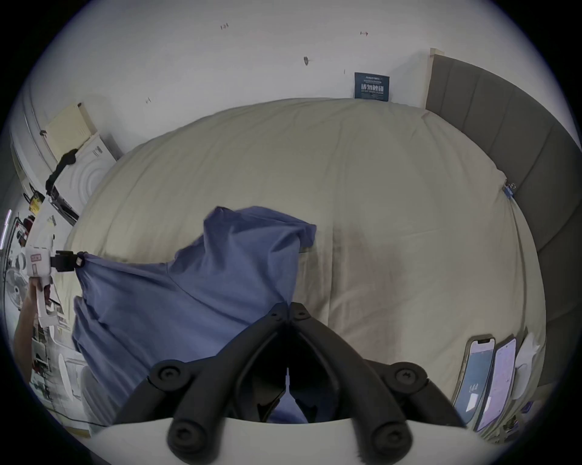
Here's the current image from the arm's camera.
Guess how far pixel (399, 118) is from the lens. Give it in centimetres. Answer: 38.3 cm
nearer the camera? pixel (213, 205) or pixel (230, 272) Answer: pixel (230, 272)
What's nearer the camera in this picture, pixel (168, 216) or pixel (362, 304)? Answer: pixel (362, 304)
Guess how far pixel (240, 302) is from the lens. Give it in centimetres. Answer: 18.2 cm
